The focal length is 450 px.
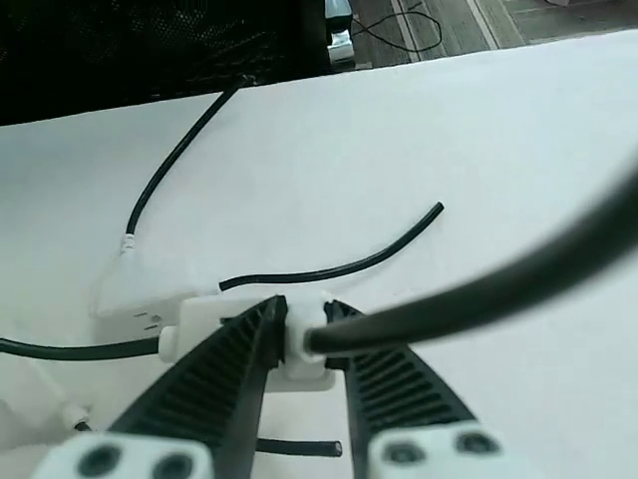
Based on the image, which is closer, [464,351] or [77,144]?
[464,351]

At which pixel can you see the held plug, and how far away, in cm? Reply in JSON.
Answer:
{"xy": [299, 344], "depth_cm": 12.0}

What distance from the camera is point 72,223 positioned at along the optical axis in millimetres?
263

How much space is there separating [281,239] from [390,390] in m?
0.165

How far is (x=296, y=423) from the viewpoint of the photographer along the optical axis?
20.3 cm

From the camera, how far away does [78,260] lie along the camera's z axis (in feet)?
0.822

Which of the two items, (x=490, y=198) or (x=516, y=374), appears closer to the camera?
(x=516, y=374)

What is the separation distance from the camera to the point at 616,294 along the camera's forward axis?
0.718 feet

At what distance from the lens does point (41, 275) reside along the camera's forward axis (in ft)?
0.812

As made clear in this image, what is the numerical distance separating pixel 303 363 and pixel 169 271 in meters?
0.136

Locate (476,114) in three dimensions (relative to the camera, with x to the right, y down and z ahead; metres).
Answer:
(0.091, -0.077, 0.278)

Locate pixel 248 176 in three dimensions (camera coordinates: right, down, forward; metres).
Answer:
(-0.047, -0.038, 0.269)

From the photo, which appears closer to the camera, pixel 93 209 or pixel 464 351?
pixel 464 351

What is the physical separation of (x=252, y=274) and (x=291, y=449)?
0.088 meters

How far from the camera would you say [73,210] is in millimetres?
267

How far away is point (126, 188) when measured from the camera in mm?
271

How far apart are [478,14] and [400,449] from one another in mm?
1329

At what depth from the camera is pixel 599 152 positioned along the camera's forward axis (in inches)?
10.14
